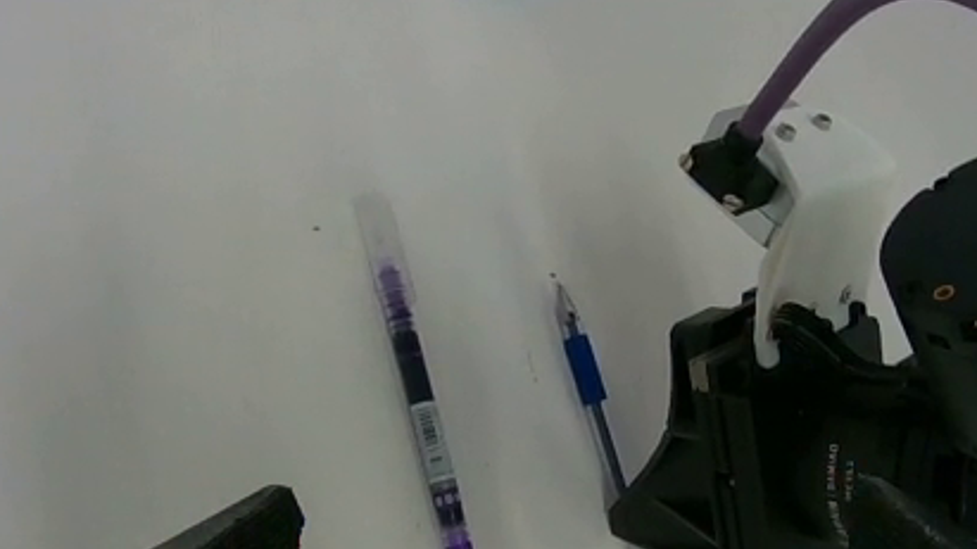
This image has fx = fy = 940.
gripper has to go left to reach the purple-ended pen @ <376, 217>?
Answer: Yes.
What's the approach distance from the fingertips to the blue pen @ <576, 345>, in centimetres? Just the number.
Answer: 18.1
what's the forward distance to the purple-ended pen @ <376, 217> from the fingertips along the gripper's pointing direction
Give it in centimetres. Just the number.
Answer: 20.0
